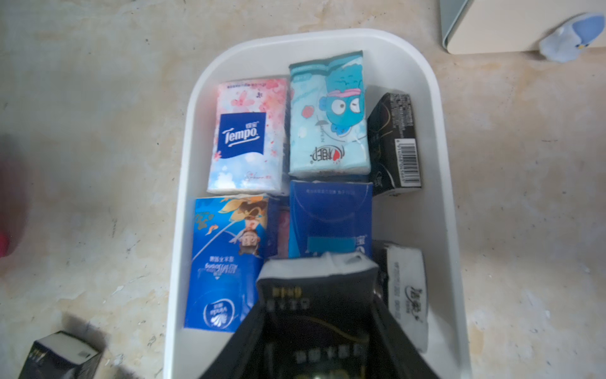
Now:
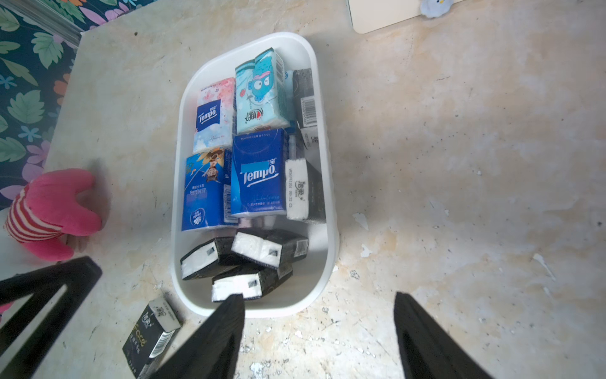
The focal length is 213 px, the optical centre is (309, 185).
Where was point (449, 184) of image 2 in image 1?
[552, 279]
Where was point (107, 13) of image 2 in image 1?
out of view
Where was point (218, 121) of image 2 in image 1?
[261, 150]
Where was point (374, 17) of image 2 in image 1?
[479, 38]
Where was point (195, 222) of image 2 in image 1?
[214, 321]
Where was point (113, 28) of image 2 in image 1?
out of view
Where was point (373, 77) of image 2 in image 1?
[462, 116]
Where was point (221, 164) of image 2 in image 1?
[263, 224]
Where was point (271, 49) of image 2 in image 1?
[360, 53]
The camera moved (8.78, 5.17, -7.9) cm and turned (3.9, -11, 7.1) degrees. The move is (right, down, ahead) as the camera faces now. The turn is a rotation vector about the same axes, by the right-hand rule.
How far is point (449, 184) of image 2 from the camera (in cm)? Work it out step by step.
Match in image 1: (552, 279)
Lens distortion: small
With the camera's turn undone = (552, 279) rotated by (-3.9, 11, -7.1) degrees = (704, 285)
Disparity in x = 704 − 449 = 255 px
Pixels from centre = 704 − 309 = 395 px
Depth = (focal length × move right − pixels from centre × move ahead) / disparity = (213 × 8.78 − 395 × (-7.9)) / 255 = (1870.14 − (-3120.5)) / 255 = 4990.64 / 255 = 19.6 cm
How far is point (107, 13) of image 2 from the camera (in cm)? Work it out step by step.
Match in image 1: out of view, so can't triangulate
Depth by eye ≈ 47.6 cm
